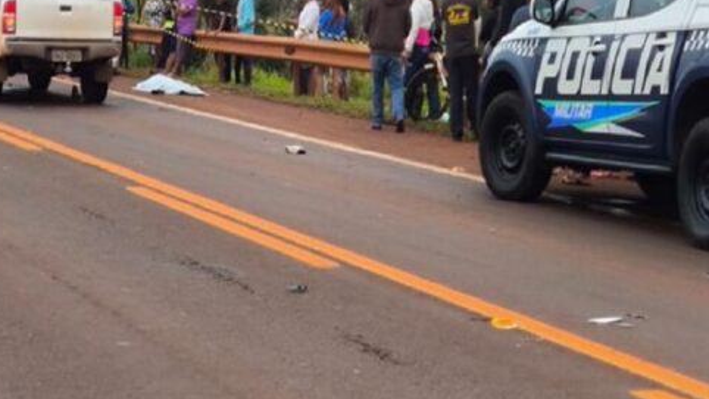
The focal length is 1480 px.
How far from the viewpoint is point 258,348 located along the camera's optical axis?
7035mm

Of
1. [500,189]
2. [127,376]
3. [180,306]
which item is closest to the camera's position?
[127,376]

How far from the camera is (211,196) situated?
1161cm

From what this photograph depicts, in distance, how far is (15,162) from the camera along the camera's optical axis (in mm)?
13322

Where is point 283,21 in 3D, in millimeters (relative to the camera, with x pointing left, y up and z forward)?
(1465, 3656, 30273)

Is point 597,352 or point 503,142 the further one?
point 503,142

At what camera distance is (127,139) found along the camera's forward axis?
1568 centimetres

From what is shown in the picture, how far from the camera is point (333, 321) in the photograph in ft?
24.8

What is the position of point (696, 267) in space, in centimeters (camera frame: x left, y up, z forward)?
(-216, -43, 939)

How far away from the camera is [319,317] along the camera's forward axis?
7.65 m

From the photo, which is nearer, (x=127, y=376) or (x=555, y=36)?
(x=127, y=376)

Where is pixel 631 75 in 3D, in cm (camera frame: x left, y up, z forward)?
(-198, 88, 1059)

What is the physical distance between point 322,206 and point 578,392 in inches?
205

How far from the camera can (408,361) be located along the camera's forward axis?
6818mm

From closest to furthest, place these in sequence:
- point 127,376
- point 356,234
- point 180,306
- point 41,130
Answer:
point 127,376 → point 180,306 → point 356,234 → point 41,130

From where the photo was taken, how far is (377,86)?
58.0 feet

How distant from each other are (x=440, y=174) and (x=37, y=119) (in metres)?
5.79

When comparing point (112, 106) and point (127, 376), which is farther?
point (112, 106)

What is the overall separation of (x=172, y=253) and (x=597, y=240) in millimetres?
3032

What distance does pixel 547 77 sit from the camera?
38.2ft

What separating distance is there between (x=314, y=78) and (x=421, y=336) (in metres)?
15.6

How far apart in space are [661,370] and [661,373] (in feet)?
0.18

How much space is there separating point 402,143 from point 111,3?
509 cm
